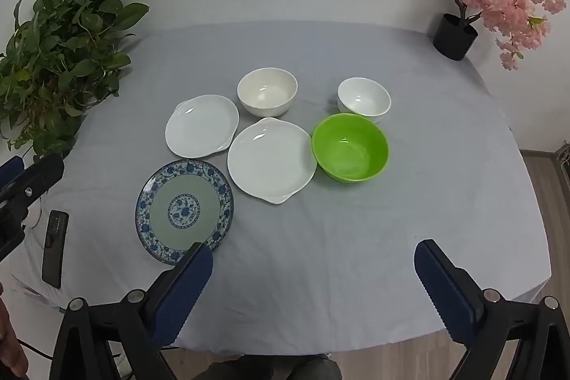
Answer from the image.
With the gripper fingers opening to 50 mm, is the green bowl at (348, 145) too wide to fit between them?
yes
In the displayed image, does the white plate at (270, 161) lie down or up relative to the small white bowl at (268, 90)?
down
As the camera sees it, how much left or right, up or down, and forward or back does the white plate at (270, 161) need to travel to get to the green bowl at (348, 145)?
right 135 mm / up 31 mm / forward 29 mm
